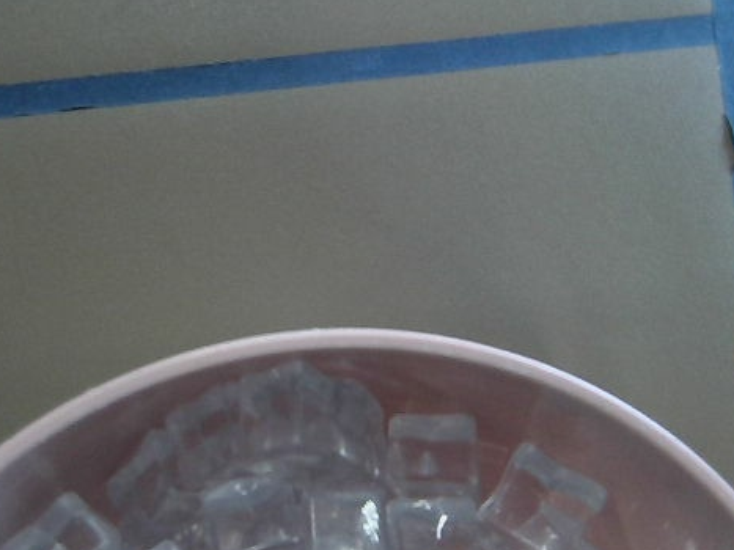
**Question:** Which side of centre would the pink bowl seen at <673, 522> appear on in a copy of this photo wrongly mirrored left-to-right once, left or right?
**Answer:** left

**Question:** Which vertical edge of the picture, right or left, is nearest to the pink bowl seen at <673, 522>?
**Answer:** right

